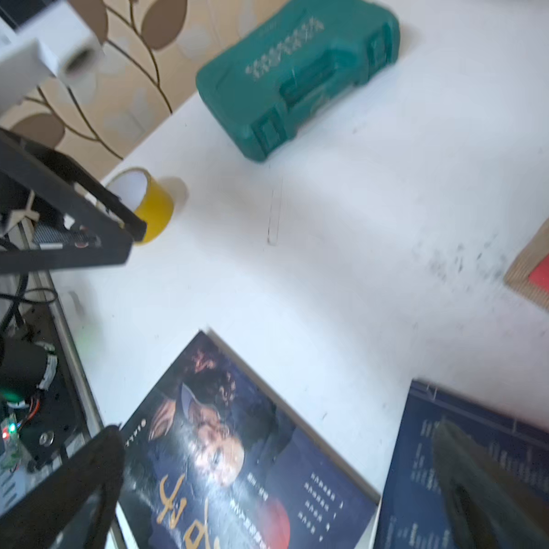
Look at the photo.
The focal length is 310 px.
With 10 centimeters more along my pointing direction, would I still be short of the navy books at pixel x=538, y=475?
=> No.
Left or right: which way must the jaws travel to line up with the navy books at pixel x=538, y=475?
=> That's right.
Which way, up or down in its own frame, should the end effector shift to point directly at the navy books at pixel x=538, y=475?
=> Go down.
